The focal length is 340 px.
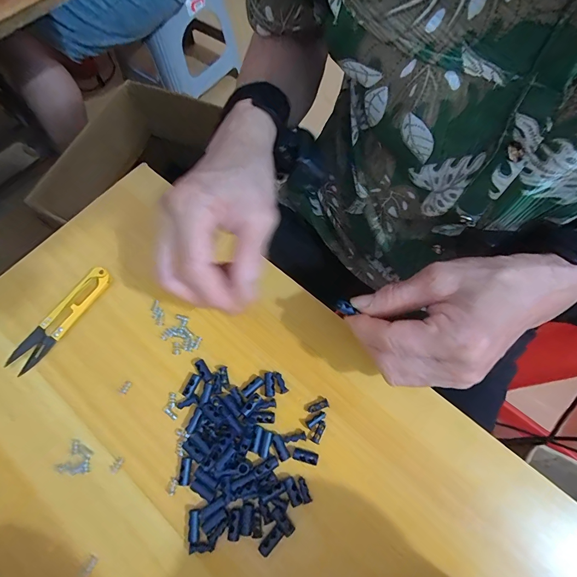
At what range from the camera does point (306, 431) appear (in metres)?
0.258

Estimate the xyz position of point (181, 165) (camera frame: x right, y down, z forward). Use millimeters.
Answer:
(-297, -341, 947)

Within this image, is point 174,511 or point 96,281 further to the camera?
point 96,281

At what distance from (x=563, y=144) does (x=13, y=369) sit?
1.373ft

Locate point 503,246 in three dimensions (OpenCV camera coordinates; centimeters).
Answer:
(18.1, -3.6, 28.8)

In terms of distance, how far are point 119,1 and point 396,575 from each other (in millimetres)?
1054

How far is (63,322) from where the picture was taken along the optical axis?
0.962 ft

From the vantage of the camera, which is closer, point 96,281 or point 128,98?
point 96,281

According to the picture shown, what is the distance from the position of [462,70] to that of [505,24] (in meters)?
0.027

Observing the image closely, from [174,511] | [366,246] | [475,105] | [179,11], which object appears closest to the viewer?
[475,105]

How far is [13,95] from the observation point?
31.76 inches

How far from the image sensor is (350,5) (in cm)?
19.8

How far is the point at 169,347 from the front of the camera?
0.287 meters

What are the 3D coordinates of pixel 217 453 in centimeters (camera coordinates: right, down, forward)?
(-5.2, 12.0, 25.0)

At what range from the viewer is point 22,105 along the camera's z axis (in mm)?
851

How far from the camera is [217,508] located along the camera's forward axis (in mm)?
238

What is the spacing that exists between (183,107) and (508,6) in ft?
2.856

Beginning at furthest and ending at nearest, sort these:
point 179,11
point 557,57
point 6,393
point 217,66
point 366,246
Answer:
point 217,66
point 179,11
point 366,246
point 6,393
point 557,57

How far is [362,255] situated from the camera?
1.257ft

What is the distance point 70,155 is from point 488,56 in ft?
2.549

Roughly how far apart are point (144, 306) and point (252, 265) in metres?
0.127

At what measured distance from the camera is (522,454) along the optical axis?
0.483 meters

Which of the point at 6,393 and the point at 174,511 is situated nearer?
the point at 174,511
